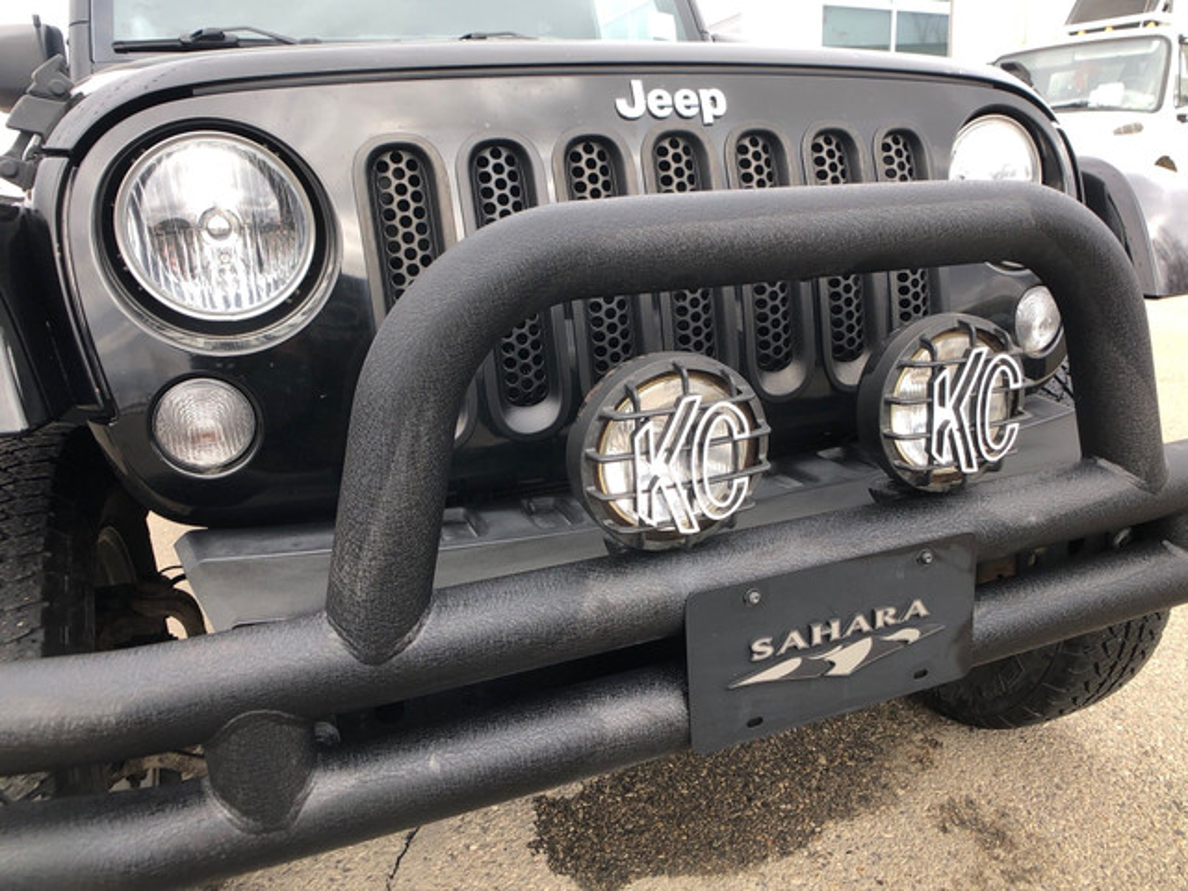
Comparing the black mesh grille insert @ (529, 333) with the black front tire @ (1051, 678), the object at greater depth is the black front tire.
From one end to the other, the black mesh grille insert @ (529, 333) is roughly 0.3 metres.
